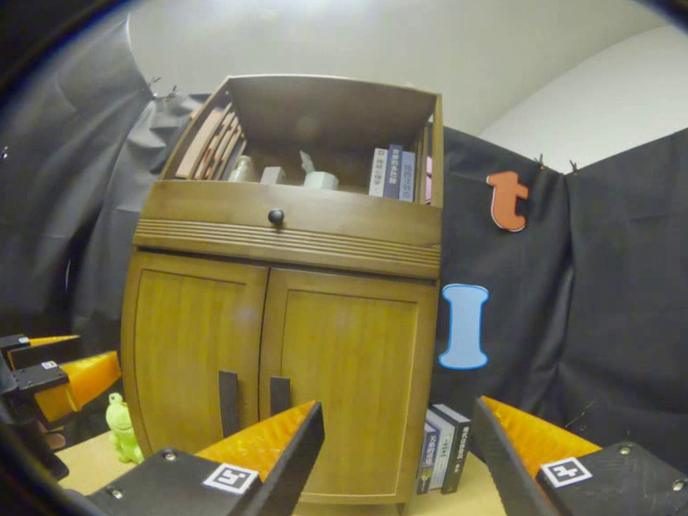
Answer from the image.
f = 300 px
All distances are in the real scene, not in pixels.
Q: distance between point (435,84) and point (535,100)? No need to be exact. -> It's about 86 cm.
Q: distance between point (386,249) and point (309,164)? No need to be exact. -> It's about 40 cm.
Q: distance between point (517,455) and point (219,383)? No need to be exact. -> It's about 40 cm.
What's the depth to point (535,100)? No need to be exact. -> Looks like 162 cm.
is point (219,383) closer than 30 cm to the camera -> no
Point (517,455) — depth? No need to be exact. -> Roughly 7 cm from the viewpoint.
